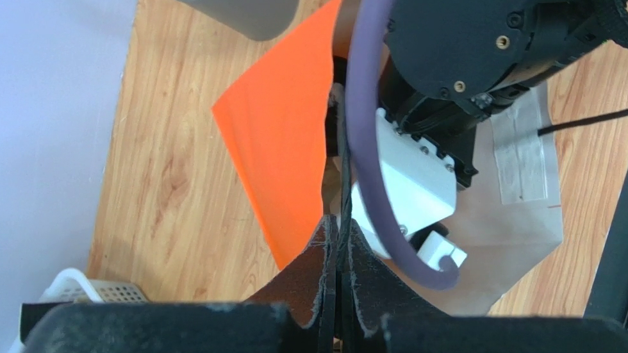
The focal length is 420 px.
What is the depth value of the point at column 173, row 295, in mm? About 636 millimetres from the camera.
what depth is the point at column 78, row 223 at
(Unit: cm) Estimated at 69.2 centimetres.
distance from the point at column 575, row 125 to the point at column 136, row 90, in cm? Roughly 61.5 centimetres.
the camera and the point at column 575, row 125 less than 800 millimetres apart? Yes.
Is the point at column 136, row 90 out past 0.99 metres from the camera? No.
